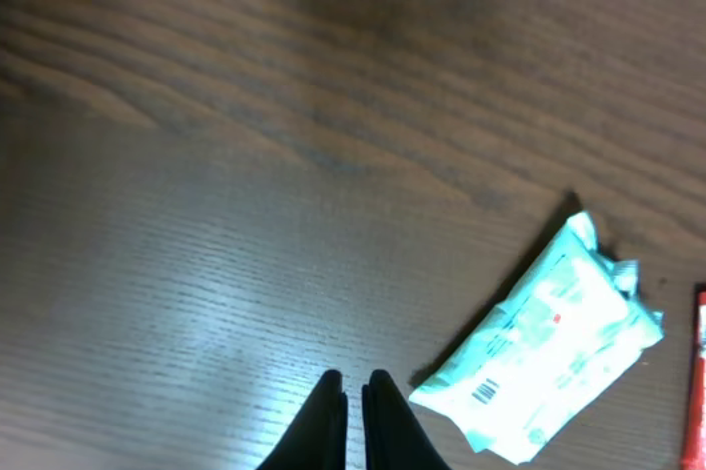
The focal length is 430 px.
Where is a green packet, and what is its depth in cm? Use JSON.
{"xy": [568, 332], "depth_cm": 22.5}
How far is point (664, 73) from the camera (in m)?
0.23
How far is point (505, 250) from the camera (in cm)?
23.6
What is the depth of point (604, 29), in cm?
21.8
